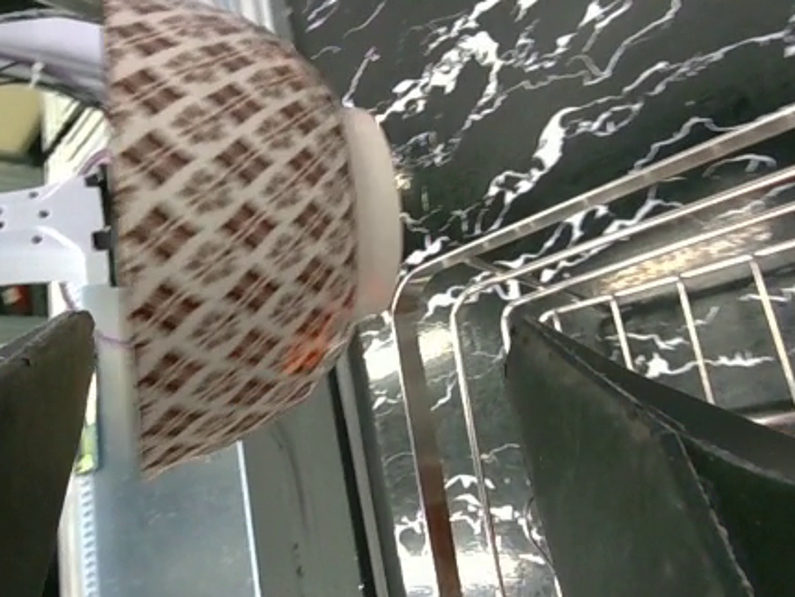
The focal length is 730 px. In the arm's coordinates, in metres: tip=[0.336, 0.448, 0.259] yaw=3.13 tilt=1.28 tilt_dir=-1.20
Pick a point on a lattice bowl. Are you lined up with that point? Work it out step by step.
Lattice bowl: pixel (241, 226)
Where the gripper would land if it went straight down: (762, 356)
Error right in the picture ≈ 0.017 m (as if seen from straight overhead; perspective puts the point's pixel left of the landing spot)
Error up in the picture ≈ 0.015 m
Picture right, in the arm's axes = (cos(yaw), sin(yaw)) = (cos(3.13), sin(3.13)) = (-1.000, 0.012)
Picture up, in the arm's axes = (-sin(yaw), cos(yaw)) = (-0.012, -1.000)
Move = error right · picture right + error up · picture up = 0.017 · (-1.000, 0.012) + 0.015 · (-0.012, -1.000) = (-0.017, -0.015) m
Target = tip + move = (0.336, 0.448) + (-0.017, -0.015) = (0.319, 0.433) m
Distance to move = √((-0.017)² + (-0.015)²) = 0.023 m
Lined up (within 0.02 m)? 0.023 ≥ 0.02, so no
